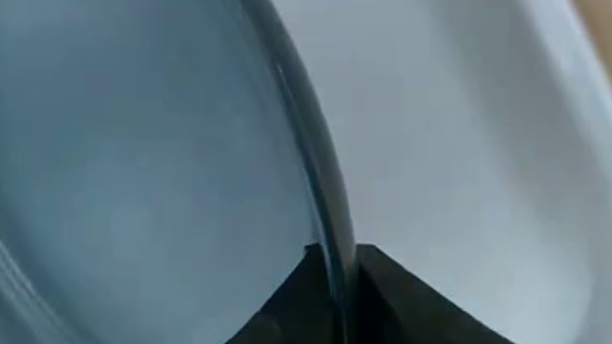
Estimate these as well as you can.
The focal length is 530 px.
Input: Guess how far the tray near column 463, row 89 is from the lens. A rough figure will do.
Output: Approximately 16 cm
Input: How far from the camera would you say the point at column 46, row 231 is? A rough figure will do.
Output: Approximately 16 cm
Input: I'd like to know how much farther the point at column 372, row 180 is than the point at column 41, row 147 from where the camera is. A rough figure will do.
Output: Approximately 3 cm
Input: Can you tell me whether the point at column 296, row 321 or the point at column 547, row 336 is closer to the camera?
Output: The point at column 296, row 321
Input: Is the point at column 392, row 183 more than 40 cm from where the picture was taken?
Output: No
Input: Looking at this photo, what's the depth of the point at column 448, row 203? A rough figure will do.
Output: Approximately 17 cm
Input: In three-dimensional space, how far apart are the tray near column 463, row 89 and the point at column 372, row 180? A rough figure will do.
Output: Approximately 4 cm
